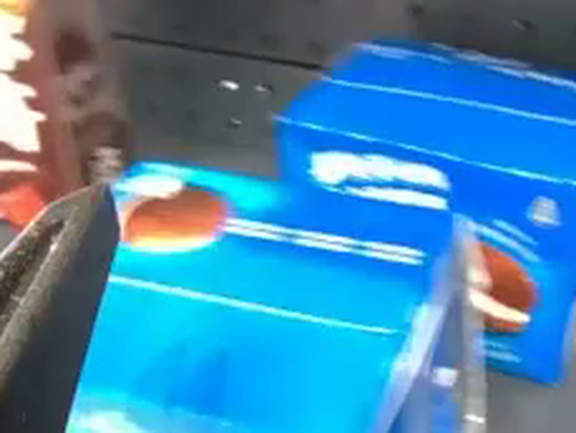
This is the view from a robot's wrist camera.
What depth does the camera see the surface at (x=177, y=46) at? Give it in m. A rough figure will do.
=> about 0.43 m
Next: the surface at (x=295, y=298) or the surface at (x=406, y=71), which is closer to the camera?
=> the surface at (x=295, y=298)
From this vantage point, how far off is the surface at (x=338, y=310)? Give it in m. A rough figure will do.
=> about 0.16 m
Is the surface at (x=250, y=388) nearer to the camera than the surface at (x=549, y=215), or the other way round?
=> the surface at (x=250, y=388)
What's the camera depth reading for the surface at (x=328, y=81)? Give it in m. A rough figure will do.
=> about 0.30 m
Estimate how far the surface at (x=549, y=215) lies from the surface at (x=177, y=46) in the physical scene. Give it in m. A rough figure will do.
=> about 0.24 m
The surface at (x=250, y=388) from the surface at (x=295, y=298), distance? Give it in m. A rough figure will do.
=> about 0.02 m
